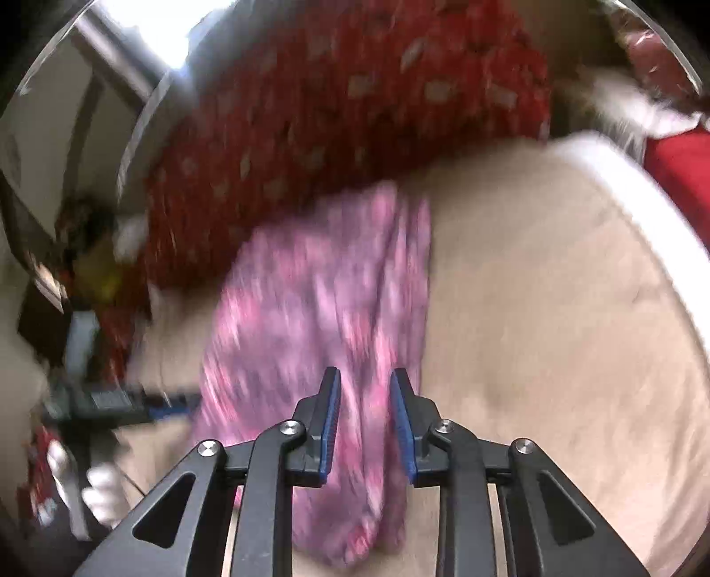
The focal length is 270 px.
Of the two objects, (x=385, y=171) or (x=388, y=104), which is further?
(x=385, y=171)

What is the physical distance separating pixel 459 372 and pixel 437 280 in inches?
2.69

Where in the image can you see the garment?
(319, 311)

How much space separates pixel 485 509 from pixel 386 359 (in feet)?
0.36

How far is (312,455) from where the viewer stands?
0.227 feet

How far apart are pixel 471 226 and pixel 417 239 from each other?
1.69 inches

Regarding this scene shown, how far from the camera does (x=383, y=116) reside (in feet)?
0.96

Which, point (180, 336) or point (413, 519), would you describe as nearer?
point (413, 519)

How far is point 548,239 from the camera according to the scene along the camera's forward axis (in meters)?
0.14

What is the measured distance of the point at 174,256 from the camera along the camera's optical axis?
55.7 centimetres

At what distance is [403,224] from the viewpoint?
0.21 metres

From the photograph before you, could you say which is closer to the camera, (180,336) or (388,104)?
(388,104)

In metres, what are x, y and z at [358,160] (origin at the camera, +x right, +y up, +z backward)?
(0.000, 0.201, -0.348)

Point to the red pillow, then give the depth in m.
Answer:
(333, 133), 0.319 m

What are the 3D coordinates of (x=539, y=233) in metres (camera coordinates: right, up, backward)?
(0.117, 0.045, -0.145)

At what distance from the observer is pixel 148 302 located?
71.6 centimetres

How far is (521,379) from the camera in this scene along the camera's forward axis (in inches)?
4.37

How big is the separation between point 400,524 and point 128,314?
1.17m

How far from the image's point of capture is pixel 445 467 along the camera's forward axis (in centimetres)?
6.3
